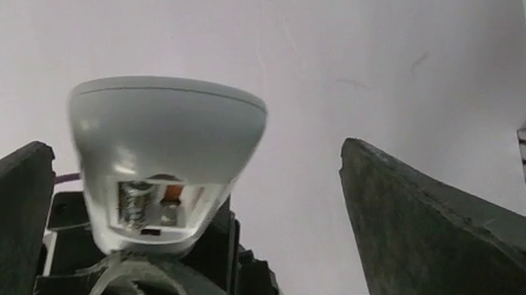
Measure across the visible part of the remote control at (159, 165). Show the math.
Actual size ≈ 4.0 cm
Edges: (80, 165), (245, 165)
Size in pixels = 245 - 80 = 165 px
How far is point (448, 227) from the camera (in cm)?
8.6
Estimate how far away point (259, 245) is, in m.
0.75
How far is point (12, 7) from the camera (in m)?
0.75
